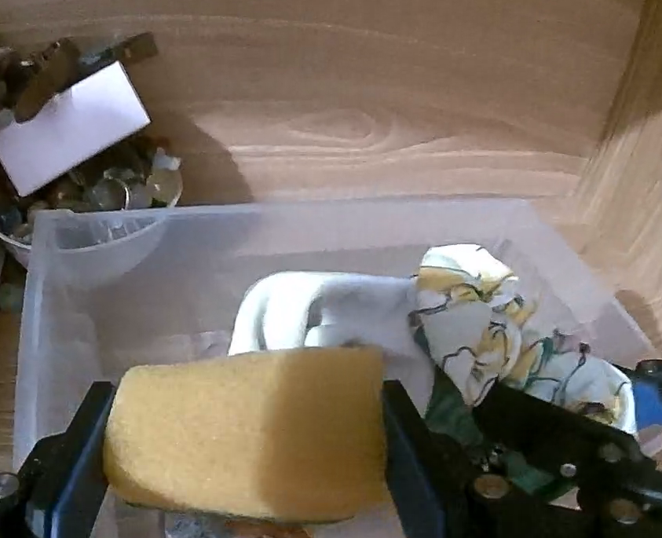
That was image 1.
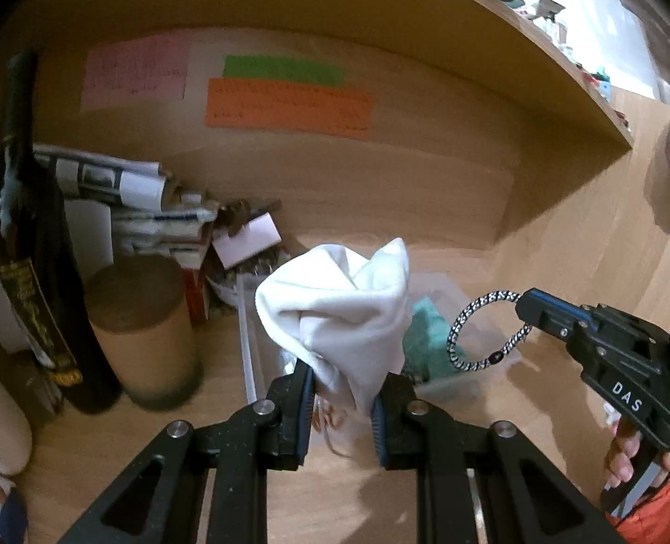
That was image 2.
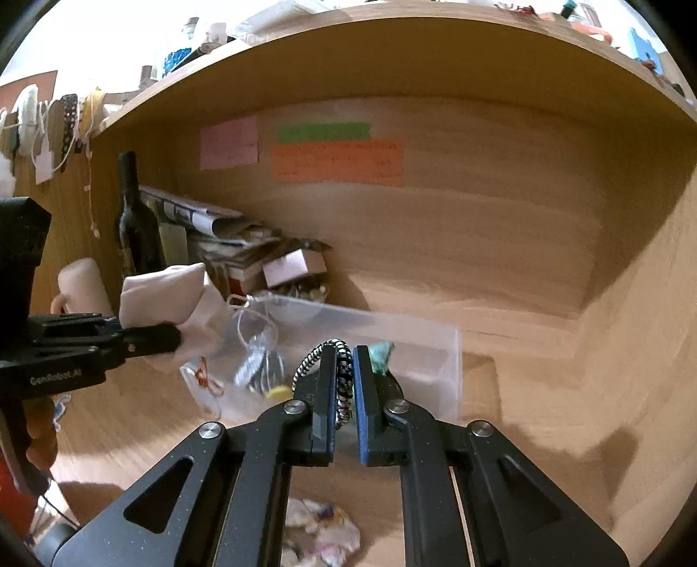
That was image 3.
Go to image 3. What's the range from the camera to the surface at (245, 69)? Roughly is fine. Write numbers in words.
one hundred seventy millimetres
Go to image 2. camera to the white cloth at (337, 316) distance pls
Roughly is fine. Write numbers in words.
eighty-five millimetres
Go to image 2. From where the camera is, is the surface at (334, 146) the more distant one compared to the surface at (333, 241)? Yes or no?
no
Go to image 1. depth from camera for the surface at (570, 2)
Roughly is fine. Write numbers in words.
three hundred seventeen millimetres
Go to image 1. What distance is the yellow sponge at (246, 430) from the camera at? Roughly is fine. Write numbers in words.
ninety-four millimetres
